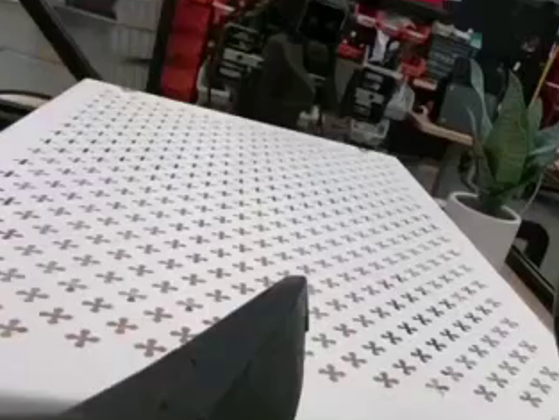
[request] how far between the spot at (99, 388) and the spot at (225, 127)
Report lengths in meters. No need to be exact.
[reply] It comes to 0.26 meters.
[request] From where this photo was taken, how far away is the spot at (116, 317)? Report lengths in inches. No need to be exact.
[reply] I'd estimate 7 inches.
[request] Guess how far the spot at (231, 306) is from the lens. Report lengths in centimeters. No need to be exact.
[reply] 19 centimeters, roughly.
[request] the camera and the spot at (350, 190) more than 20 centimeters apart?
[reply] yes
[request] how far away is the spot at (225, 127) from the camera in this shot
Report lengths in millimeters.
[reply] About 379 millimeters.
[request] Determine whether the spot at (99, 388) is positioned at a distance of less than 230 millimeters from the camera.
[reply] yes
